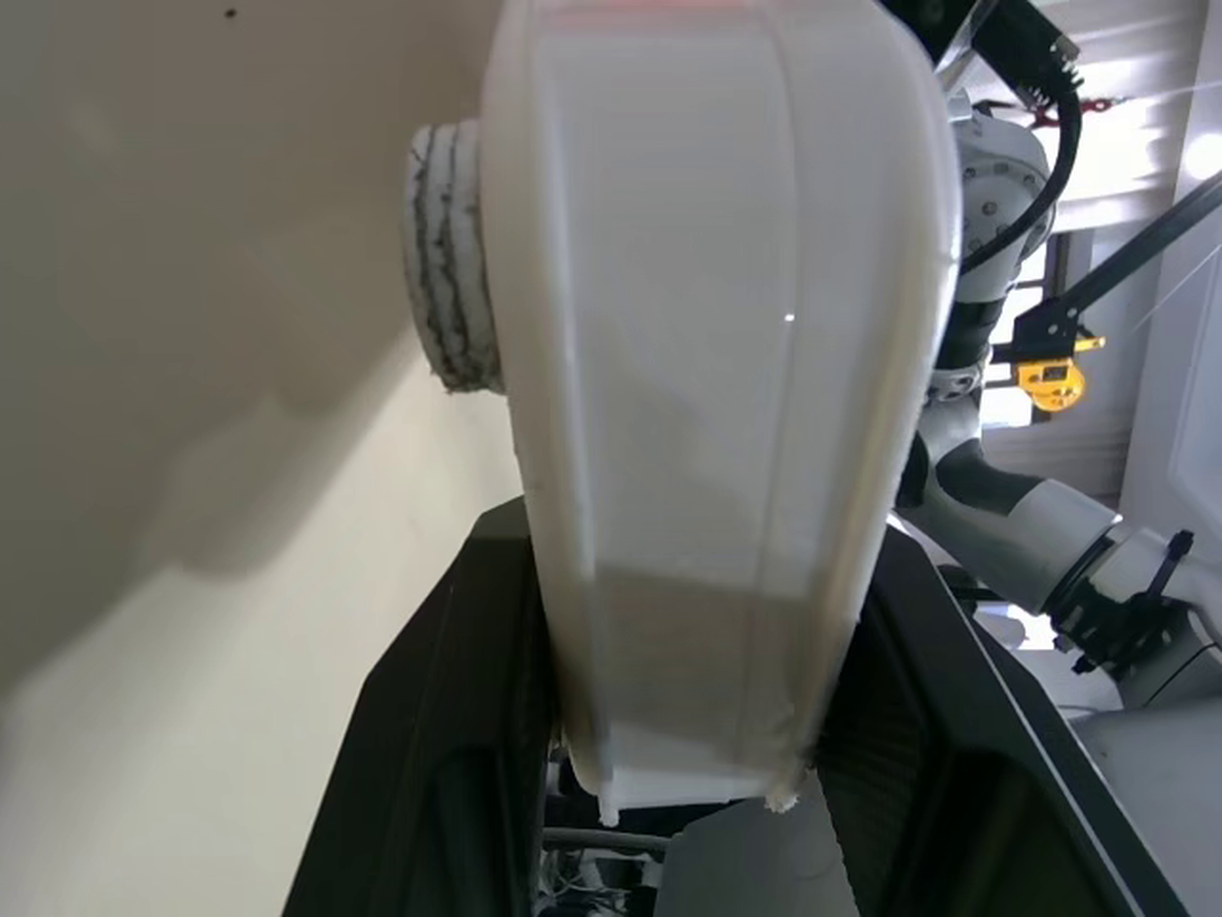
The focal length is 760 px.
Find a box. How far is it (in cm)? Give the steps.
Position in the image: (709, 383)
Opposite edges: (512, 410), (919, 410)
Size in pixels = 919 − 512 = 407 px
Physical size ≈ 3.2 cm
Distance from the camera = focal length × physical size / size in pixels = 760 × 3.2 / 407 = 6.0 cm
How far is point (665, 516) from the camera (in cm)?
6.0
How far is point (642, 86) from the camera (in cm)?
5.6
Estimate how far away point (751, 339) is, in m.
0.057
